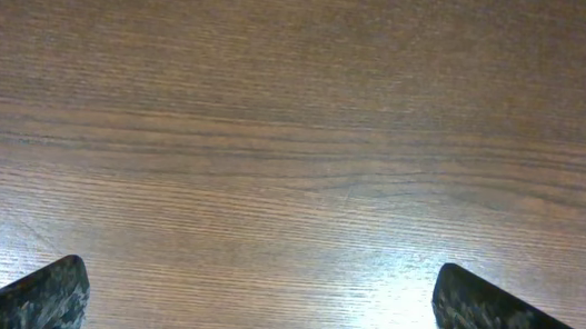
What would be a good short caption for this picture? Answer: Gripper over an empty wood-grain surface
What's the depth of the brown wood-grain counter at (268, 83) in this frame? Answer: 183 millimetres.
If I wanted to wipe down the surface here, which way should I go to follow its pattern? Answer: Side to side, along the grain.
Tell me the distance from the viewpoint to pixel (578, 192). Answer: 227 millimetres.
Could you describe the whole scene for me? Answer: The photo looks at a brown wood-grain surface with streaks running roughly from side to side. The tips of two dark gripper fingers show in the bottom corners, and light makes a pale sheen toward the bottom. Nothing is resting on the part of the surface in view.
